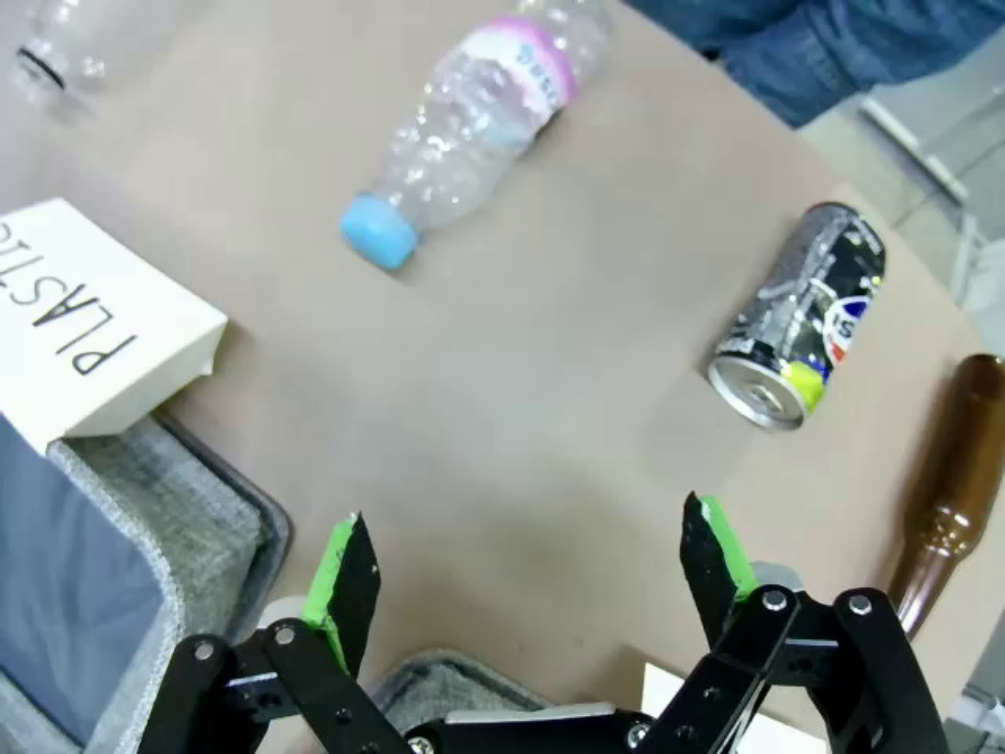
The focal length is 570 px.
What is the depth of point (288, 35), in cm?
26.2
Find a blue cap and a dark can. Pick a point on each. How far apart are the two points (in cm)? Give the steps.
Blue cap: pixel (374, 226), depth ≈ 22.1 cm
Dark can: pixel (776, 360), depth ≈ 22.4 cm
Gap across the image ≈ 17.5 cm
Depth gap = 22.4 - 22.1 = 0.3 cm
Distance = √(gap across the image² + depth gap²) = √(17.5² + 0.3²) = 17.5 cm
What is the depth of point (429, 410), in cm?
25.2
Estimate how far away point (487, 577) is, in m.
0.248
